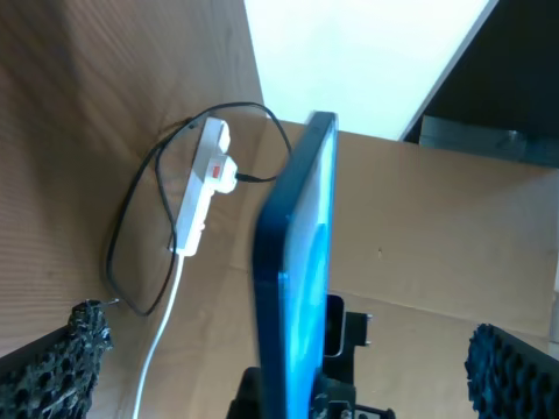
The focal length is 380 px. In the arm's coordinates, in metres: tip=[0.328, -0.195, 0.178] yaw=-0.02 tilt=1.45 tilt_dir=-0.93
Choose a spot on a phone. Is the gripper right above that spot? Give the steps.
Phone: pixel (294, 256)
Going straight down, the gripper lands at: (284, 343)
Error right in the image ~ 0.021 m
Error up in the image ~ 0.011 m
Image right, in the arm's axes = (cos(yaw), sin(yaw)) = (cos(-0.02), sin(-0.02)) = (1.000, -0.020)
Image up, in the arm's axes = (-sin(yaw), cos(yaw)) = (0.020, 1.000)
Move = error right * image right + error up * image up = 0.021 * (1.000, -0.020) + 0.011 * (0.020, 1.000) = (0.021, 0.011) m
New position = tip + move = (0.328, -0.195) + (0.021, 0.011) = (0.349, -0.184) m
Distance to move = sqrt(0.021**2 + 0.011**2) = 0.024 m
Lined up (within 0.02 m)? 0.024 >= 0.02, so no
